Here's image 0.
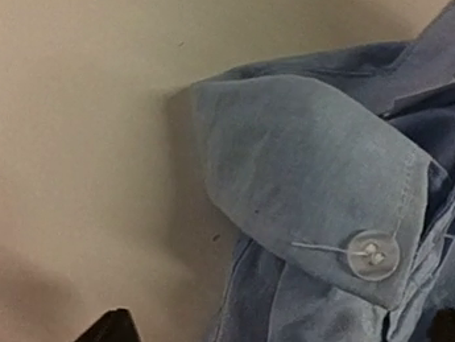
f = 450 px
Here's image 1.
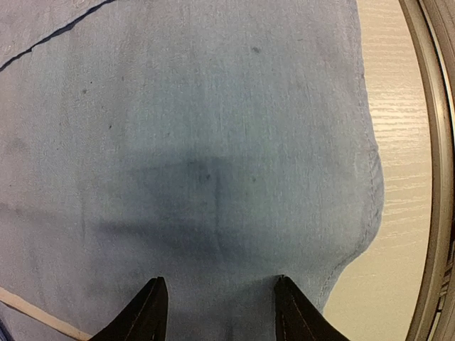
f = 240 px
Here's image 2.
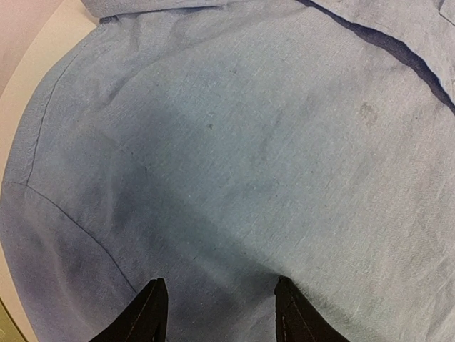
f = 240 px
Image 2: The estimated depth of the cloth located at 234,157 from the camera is 10.6 cm.
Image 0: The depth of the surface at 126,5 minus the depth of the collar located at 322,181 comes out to 3.6 cm.
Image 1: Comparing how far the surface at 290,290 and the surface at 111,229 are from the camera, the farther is the surface at 111,229.
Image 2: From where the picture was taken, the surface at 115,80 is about 12.6 cm away.
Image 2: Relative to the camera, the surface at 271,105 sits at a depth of 10.5 cm.
